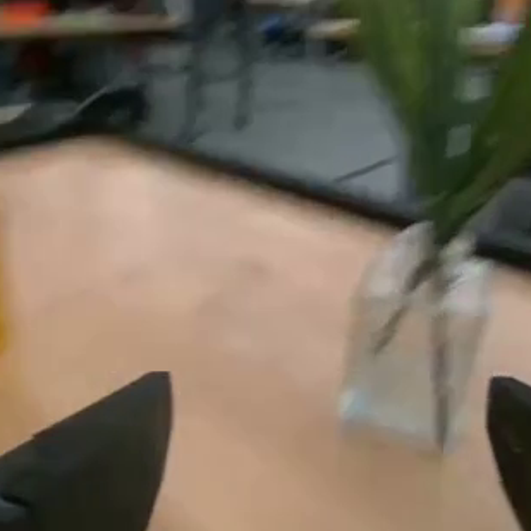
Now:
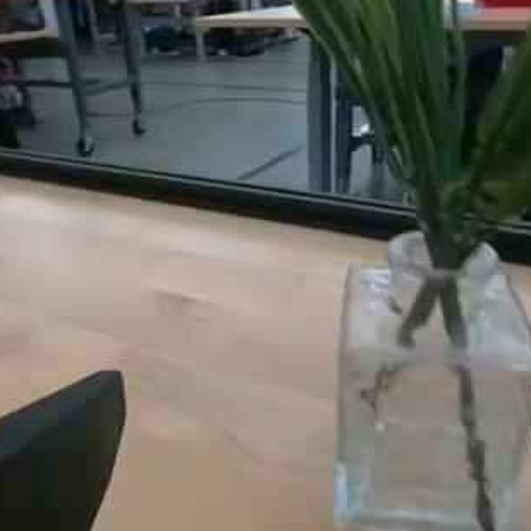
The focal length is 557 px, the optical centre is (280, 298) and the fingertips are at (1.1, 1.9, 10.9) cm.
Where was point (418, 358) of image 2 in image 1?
[407, 310]
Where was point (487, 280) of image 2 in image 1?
[465, 260]
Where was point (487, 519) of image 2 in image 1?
[441, 433]
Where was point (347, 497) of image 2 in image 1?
[348, 404]
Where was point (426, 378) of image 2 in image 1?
[409, 320]
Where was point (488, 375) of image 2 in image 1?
[451, 323]
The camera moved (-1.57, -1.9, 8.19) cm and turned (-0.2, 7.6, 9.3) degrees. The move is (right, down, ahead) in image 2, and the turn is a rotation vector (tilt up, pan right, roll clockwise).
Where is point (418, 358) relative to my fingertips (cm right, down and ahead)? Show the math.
Match in image 1: (407, 310)
Lens distortion: small
Corrected for the turn = (407, 310) rotated by (0.2, -7.6, -9.3) degrees = (332, 293)
Shift in x = 332 − 418 = -86 px
Pixels from centre = 332 − 280 = 52 px
Depth = (focal length × move right − pixels from centre × move ahead) / shift = (557 × (-1.57) − 52 × 8.19) / (-86) = (-874.49 − 425.88) / (-86) = -1300.37 / (-86) = 15.1 cm
Right of the camera = (x − centre x) × depth / focal length = (418 − 280) × 15.1 / 557 = 3.7 cm
Down from the camera = (y − centre y) × depth / focal length = (358 − 298) × 15.1 / 557 = 1.6 cm
Offset = (right, down, depth) − fingertips = (3.7, 1.6, 15.1) − (1.1, 1.9, 10.9) = (2.6, -0.3, 4.2) cm
Between the fingers? no
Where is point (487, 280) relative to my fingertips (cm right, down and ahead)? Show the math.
Match in image 1: (465, 260)
Lens distortion: small
Corrected for the turn = (465, 260) rotated by (0.2, -7.6, -9.3) degrees = (378, 237)
Shift in x = 378 − 487 = -109 px
Pixels from centre = 378 − 280 = 98 px
Depth = (focal length × move right − pixels from centre × move ahead) / shift = (557 × (-1.57) − 98 × 8.19) / (-109) = (-874.49 − 802.62) / (-109) = -1677.11 / (-109) = 15.4 cm
Right of the camera = (x − centre x) × depth / focal length = (487 − 280) × 15.4 / 557 = 5.7 cm
Down from the camera = (y − centre y) × depth / focal length = (280 − 298) × 15.4 / 557 = -0.5 cm
Offset = (right, down, depth) − fingertips = (5.7, -0.5, 15.4) − (1.1, 1.9, 10.9) = (4.6, -2.4, 4.5) cm
Between the fingers? no
